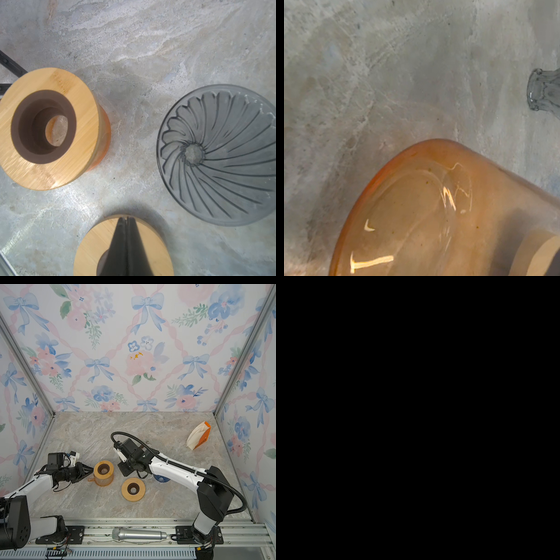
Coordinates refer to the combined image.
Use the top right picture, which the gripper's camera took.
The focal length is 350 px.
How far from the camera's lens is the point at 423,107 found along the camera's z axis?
0.572ft

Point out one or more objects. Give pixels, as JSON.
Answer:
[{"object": "orange glass carafe", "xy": [415, 221]}]

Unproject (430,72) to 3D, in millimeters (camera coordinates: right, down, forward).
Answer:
(5, -31, 174)

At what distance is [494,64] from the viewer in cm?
21.9

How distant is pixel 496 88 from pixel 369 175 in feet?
0.366

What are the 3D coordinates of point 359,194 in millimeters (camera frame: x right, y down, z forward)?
(-26, 22, 153)

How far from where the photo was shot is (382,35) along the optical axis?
5.79 inches

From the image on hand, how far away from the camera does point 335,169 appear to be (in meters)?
0.142

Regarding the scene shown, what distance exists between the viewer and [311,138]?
0.430 feet

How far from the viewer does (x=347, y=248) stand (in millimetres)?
150

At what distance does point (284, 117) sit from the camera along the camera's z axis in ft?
0.401

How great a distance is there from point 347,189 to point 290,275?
3.4 cm

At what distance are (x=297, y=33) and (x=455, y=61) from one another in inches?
3.58

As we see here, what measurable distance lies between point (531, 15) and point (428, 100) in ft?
0.409

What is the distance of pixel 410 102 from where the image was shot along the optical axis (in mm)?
167
